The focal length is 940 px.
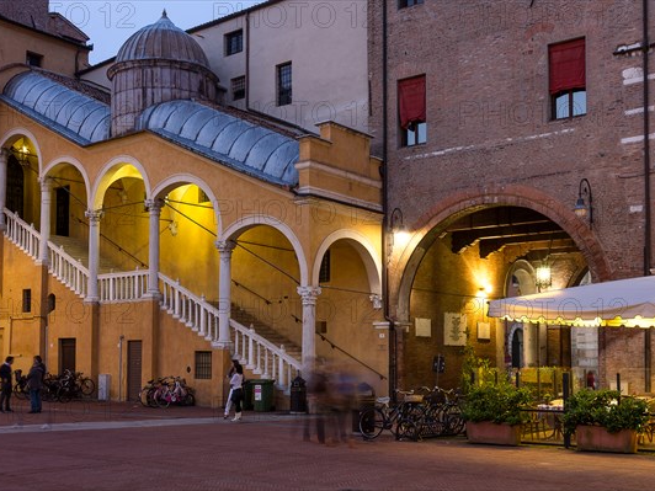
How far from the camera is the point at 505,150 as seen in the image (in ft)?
79.0

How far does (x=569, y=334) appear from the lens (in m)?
34.4

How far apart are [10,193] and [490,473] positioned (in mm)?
24793

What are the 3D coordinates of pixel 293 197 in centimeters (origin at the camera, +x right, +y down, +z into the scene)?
(-87, -124, 2413)

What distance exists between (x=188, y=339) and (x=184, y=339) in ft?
0.74

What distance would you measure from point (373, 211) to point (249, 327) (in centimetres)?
502

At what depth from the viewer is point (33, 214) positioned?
3360cm

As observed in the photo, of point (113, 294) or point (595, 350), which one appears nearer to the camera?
point (113, 294)

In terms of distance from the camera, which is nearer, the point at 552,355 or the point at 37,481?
the point at 37,481

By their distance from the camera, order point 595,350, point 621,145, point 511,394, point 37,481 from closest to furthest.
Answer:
point 37,481 → point 511,394 → point 621,145 → point 595,350

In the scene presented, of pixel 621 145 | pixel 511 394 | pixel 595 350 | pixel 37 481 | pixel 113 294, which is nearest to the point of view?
pixel 37 481

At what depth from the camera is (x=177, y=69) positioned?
29.7 metres

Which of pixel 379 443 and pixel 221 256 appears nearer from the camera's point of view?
pixel 379 443

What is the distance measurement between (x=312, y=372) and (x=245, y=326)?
32.7 feet

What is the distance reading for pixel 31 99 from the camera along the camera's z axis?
31378 mm

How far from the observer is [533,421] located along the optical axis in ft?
57.6

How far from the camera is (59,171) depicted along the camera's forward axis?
32342 mm

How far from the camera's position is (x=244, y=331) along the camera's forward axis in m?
24.9

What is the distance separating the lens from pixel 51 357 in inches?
1160

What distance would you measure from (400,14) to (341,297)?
8.31m

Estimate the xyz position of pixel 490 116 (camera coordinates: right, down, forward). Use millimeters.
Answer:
(4252, -3370, 24410)

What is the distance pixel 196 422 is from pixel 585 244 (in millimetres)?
10038

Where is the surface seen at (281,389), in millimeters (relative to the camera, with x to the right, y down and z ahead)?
(-1184, 3695, 24055)
